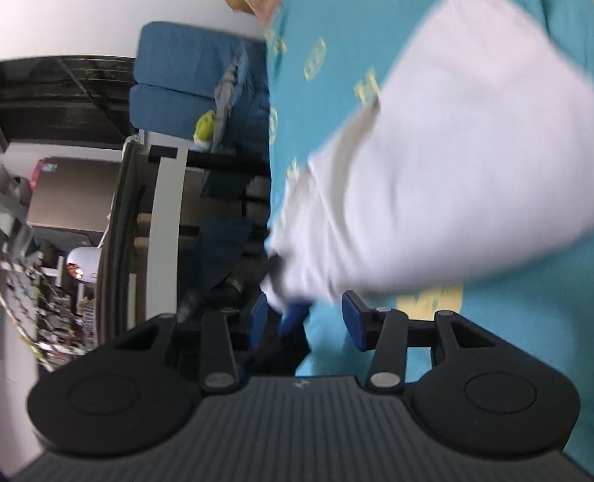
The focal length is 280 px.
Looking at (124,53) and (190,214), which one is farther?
(190,214)

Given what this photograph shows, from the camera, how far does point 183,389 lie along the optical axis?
0.05m

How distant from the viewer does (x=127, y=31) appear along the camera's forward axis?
2.936 feet

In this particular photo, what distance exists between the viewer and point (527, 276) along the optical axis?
13.2 cm

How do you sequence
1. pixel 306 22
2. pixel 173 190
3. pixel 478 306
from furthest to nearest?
pixel 173 190, pixel 306 22, pixel 478 306

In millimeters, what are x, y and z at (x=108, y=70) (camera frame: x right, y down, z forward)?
(-1101, -972, 1139)

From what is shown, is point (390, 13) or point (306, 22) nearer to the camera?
point (390, 13)

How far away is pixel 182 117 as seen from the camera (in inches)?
53.46

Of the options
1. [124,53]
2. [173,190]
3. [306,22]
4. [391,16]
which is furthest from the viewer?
[124,53]

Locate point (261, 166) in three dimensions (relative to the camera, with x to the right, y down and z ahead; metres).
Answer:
(-0.126, -0.267, 0.985)

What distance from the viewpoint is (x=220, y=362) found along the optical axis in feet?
0.21

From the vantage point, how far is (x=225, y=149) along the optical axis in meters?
1.14

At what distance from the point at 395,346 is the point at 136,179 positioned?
1.00 metres

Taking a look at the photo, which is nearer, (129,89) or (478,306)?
(478,306)

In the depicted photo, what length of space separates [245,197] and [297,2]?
1159 mm

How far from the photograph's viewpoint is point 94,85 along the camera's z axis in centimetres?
121.4

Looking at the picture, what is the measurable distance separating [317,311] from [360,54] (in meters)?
0.35

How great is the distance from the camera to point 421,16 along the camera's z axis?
207 mm

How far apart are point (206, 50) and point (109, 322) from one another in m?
1.21

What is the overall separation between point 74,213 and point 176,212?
147.6cm

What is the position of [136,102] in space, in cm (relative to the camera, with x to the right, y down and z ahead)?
(-87.9, -74.4, 121.8)

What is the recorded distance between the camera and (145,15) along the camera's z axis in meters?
0.84

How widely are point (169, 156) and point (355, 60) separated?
68.5 centimetres
